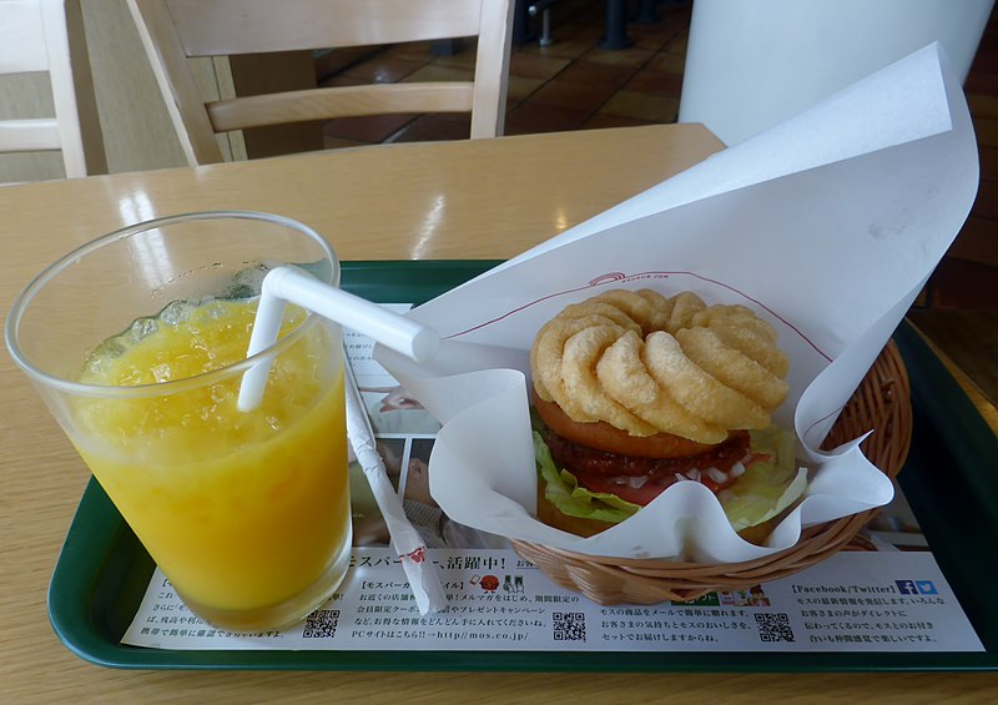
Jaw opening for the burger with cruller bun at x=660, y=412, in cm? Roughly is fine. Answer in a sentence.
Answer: To grasp the burger with cruller bun at x=660, y=412, the gripper must open about 9 centimeters.
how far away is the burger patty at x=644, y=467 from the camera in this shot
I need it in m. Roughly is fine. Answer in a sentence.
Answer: The distance from the camera to the burger patty at x=644, y=467 is 0.40 meters.
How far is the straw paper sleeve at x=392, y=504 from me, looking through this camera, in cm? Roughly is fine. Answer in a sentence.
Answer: The straw paper sleeve at x=392, y=504 sits 40 centimeters from the camera.
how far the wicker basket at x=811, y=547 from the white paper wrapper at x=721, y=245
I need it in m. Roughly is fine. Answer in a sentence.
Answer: As the crow flies, the wicker basket at x=811, y=547 to the white paper wrapper at x=721, y=245 is 0.13 meters.
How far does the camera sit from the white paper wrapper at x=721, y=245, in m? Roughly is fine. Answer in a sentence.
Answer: The camera is separated from the white paper wrapper at x=721, y=245 by 0.44 meters.
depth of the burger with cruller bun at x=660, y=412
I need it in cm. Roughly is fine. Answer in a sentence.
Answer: The burger with cruller bun at x=660, y=412 lies at roughly 38 centimeters from the camera.
